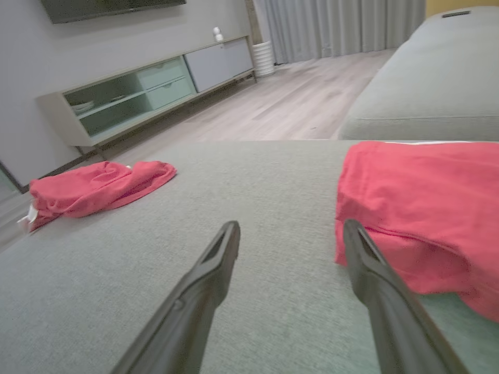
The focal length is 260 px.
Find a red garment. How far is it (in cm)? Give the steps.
Pixel: (93, 188)
Edges: (32, 205), (173, 167)
Apparent size = √((173 − 32)² + (205 − 167)²) = 146 px
Real size ≈ 22.2 cm
Distance = focal length × real size / apparent size = 260 × 22.2 / 146 = 39.5 cm
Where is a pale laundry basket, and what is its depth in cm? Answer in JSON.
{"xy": [262, 51], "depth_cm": 316.2}
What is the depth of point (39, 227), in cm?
40.0
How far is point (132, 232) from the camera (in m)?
0.300
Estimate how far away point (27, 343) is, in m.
0.222
